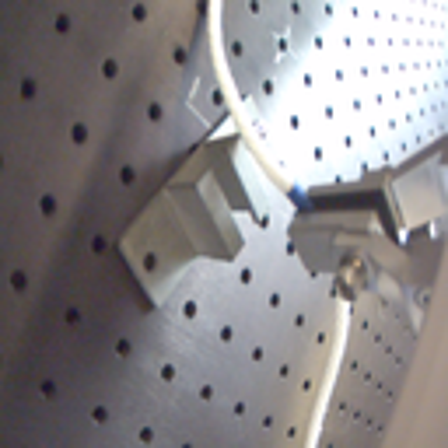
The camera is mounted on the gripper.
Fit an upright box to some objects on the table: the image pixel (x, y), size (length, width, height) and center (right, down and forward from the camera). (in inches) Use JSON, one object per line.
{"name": "gray metal bracket", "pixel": [190, 218], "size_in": [2.4, 1.2, 1.1], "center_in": [-0.4, -0.1, 6.0]}

